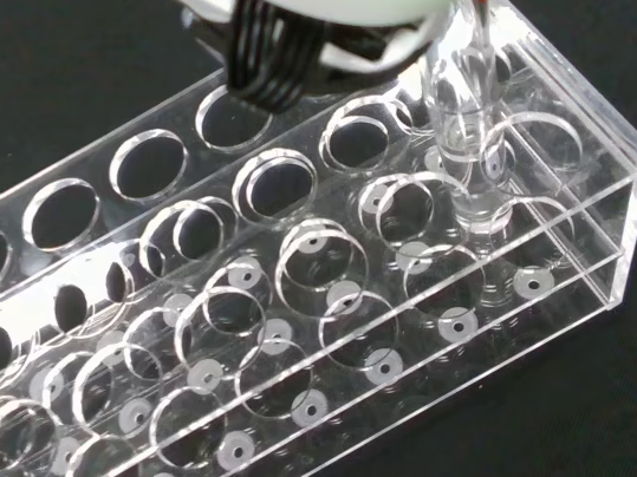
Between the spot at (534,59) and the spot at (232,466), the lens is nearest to the spot at (534,59).
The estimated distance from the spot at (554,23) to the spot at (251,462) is 175 millimeters.
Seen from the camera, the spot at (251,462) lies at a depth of 206 millimeters.
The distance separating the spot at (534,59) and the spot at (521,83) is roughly 5 millimeters.
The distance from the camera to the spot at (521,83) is 157 millimeters.
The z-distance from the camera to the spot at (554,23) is 249 millimeters.
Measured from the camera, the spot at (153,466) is 212 millimeters away.
